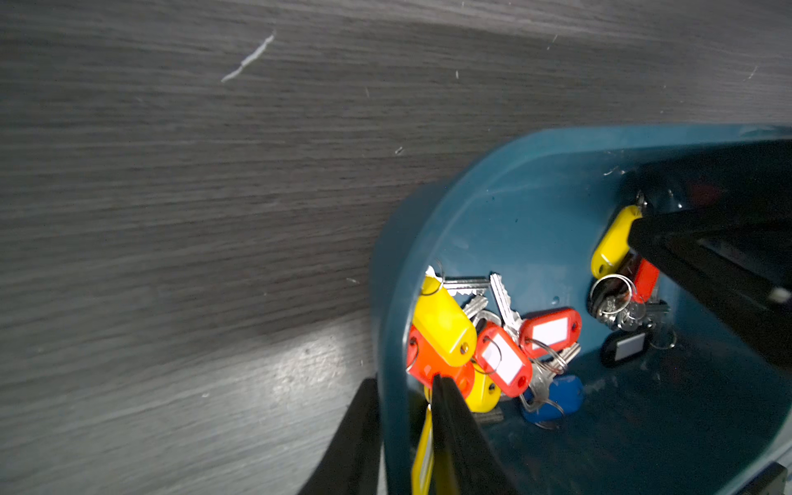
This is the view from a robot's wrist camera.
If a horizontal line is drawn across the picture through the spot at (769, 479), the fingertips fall above it.
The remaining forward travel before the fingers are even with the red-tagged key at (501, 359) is 0.032 m.
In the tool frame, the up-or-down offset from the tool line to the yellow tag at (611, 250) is 0.012 m up.
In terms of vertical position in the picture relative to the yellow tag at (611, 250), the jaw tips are further down.
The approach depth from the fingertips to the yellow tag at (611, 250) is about 0.077 m.
